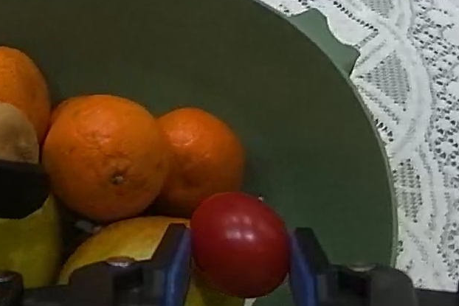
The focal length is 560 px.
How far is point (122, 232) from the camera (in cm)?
17.8
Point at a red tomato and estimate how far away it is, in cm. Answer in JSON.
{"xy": [240, 237], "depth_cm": 14.0}
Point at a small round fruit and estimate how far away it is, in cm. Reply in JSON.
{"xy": [104, 153], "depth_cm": 17.8}
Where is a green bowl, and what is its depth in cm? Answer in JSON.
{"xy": [158, 37], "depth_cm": 22.9}
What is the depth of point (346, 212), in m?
0.188
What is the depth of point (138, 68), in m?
0.236
